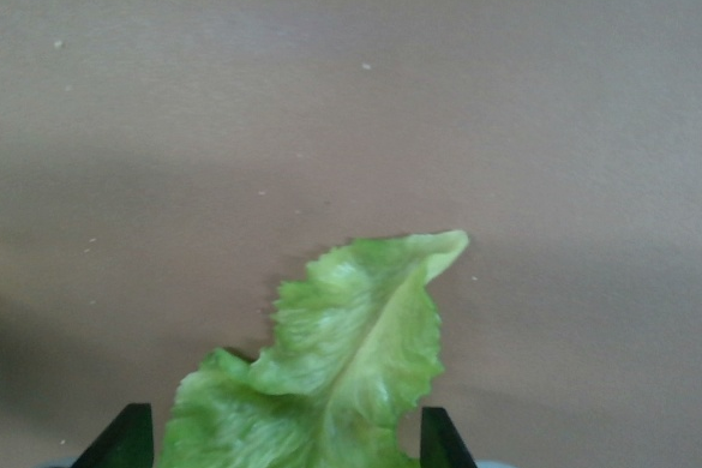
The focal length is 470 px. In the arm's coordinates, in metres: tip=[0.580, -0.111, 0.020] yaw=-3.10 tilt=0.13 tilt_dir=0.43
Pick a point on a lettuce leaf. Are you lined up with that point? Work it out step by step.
Lettuce leaf: pixel (282, 441)
Going straight down, the gripper lands at: (295, 402)
Offset right in the picture ≈ -0.005 m
Offset up in the picture ≈ -0.015 m
Picture right, in the arm's axes = (cos(yaw), sin(yaw)) = (cos(-3.10), sin(-3.10)) = (-0.999, -0.042)
Picture up, in the arm's axes = (-sin(yaw), cos(yaw)) = (0.042, -0.999)
Move = offset right · picture right + offset up · picture up = -0.005 · (-0.999, -0.042) + (-0.015) · (0.042, -0.999) = (0.004, 0.015) m
Target = tip + move = (0.580, -0.111) + (0.004, 0.015) = (0.584, -0.096) m
Length of the move = √(0.004² + 0.015²) = 0.016 m
Lined up (within 0.02 m)? 0.016 < 0.02, so yes
